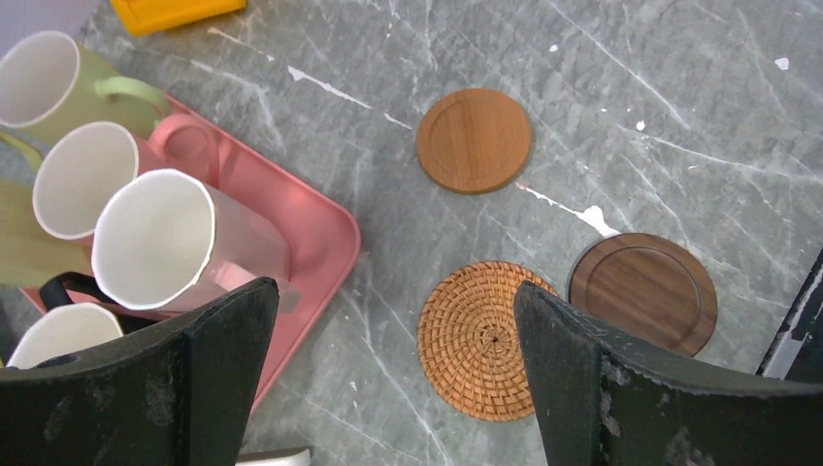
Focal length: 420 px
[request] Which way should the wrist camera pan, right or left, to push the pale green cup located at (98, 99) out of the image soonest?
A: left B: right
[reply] B: right
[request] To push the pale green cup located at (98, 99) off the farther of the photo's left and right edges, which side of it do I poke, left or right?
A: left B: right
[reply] A: left
